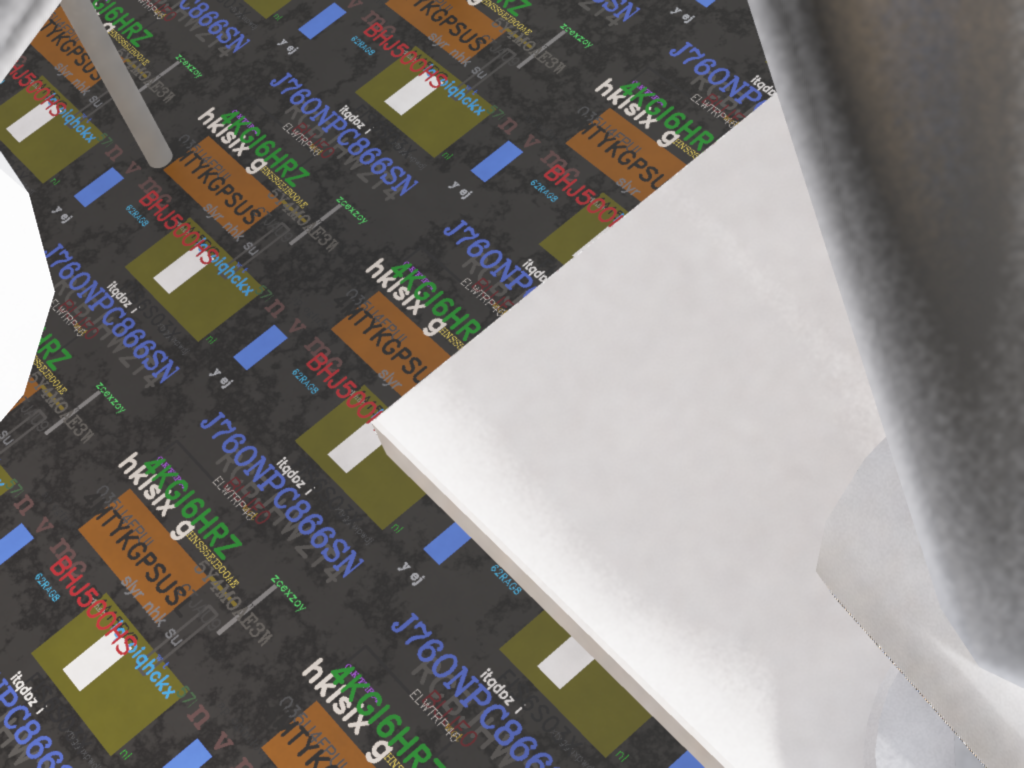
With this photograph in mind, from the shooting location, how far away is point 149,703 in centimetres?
172.6

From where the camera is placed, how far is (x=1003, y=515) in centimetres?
37.5

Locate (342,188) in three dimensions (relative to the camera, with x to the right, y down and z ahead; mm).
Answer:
(-179, -206, 2021)

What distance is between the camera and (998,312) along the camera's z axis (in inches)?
12.09

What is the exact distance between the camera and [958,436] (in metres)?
0.355

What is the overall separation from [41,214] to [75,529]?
0.415 meters

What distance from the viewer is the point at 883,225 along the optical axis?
300mm

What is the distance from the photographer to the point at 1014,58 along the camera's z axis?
0.817 ft

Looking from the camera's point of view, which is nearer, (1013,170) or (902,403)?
(1013,170)

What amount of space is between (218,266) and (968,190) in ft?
5.774

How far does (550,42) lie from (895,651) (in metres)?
1.631

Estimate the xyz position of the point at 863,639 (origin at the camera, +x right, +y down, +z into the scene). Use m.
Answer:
(0.122, 0.089, 0.666)

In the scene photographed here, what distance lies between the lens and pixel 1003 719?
473 millimetres

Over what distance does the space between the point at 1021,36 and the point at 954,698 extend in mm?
279

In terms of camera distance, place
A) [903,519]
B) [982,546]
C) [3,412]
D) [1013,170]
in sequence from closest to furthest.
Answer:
[1013,170] → [3,412] → [982,546] → [903,519]

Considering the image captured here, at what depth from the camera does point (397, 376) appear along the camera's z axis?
6.138ft

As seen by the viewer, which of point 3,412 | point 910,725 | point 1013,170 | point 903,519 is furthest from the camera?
point 910,725

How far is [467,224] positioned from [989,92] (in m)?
1.710

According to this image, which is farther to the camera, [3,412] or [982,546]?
[982,546]

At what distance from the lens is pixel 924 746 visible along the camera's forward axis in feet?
1.981

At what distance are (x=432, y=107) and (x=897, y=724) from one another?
151.9 cm

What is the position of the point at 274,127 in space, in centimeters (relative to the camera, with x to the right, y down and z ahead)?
(-25.9, -28.0, 209.0)

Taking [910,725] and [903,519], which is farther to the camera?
[910,725]
